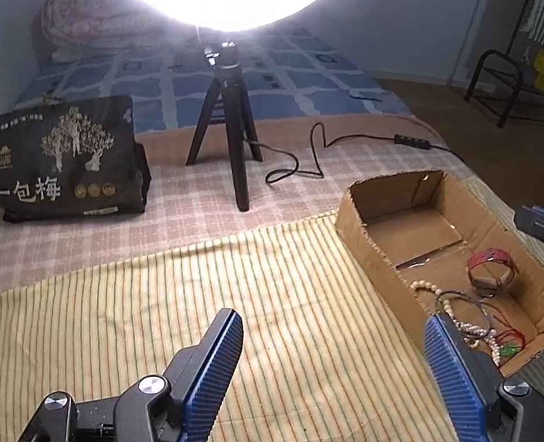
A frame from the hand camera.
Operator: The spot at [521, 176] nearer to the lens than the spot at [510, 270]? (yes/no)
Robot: no
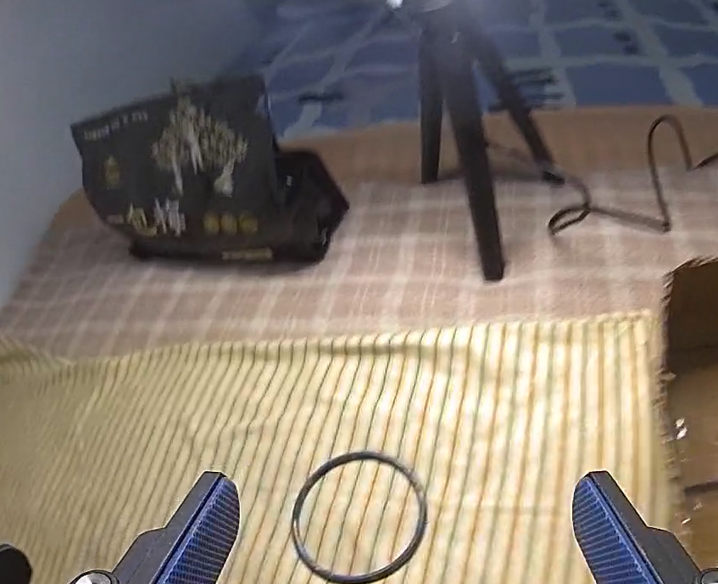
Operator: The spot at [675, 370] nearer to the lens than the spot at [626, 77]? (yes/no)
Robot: yes
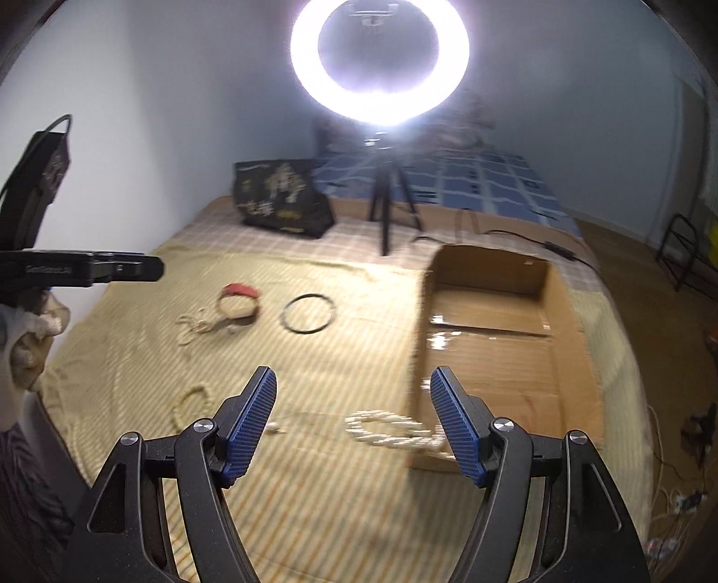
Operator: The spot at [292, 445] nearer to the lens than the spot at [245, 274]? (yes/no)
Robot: yes
